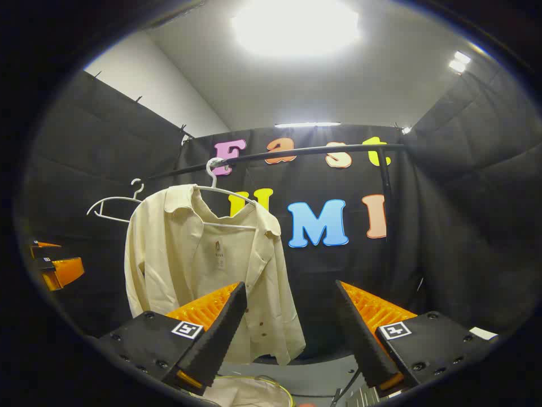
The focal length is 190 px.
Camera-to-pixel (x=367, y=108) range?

220 cm from the camera.

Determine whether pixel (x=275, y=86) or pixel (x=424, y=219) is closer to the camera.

It's pixel (x=424, y=219).

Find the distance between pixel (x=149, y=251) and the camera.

Pixel (x=149, y=251) sits about 32 cm away.

